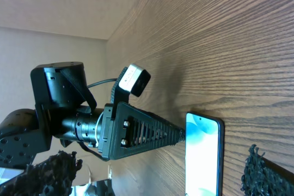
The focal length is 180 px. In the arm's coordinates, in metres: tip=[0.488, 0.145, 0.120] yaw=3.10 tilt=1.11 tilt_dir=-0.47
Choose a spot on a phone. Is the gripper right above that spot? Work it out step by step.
Phone: at (203, 158)
Where the gripper would land: (289, 133)
Offset right in the image ≈ -0.105 m
Offset up in the image ≈ -0.059 m
Image right, in the arm's axes = (cos(yaw), sin(yaw)) = (cos(3.10), sin(3.10)) = (-0.999, 0.042)
Image up, in the arm's axes = (-sin(yaw), cos(yaw)) = (-0.042, -0.999)
Move = offset right × image right + offset up × image up = -0.105 × (-0.999, 0.042) + (-0.059) × (-0.042, -0.999) = (0.107, 0.055) m
Target = tip + move = (0.488, 0.145) + (0.107, 0.055) = (0.595, 0.200) m
Distance to move = √(0.107² + 0.055²) = 0.120 m
Lined up (within 0.02 m)? 0.120 ≥ 0.02, so no
